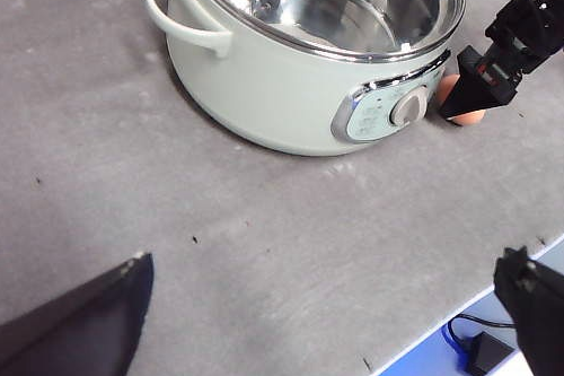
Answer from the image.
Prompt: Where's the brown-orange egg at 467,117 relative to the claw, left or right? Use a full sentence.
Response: In this image, the brown-orange egg at 467,117 sits on the gripper's right.

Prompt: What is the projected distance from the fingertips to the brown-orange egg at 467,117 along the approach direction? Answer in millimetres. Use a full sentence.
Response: Along where the gripper points, the separation between its tips and the brown-orange egg at 467,117 is 396 millimetres.

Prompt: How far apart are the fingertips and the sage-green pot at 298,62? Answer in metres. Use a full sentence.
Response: From the fingertips, the distance to the sage-green pot at 298,62 comes to 0.246 metres.

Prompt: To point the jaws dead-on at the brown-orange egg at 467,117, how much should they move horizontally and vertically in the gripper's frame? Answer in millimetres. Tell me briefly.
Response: The gripper should go 144 millimetres right and 68 millimetres down.

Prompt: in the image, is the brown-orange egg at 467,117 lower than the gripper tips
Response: No.

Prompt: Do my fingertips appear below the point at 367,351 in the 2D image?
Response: No.

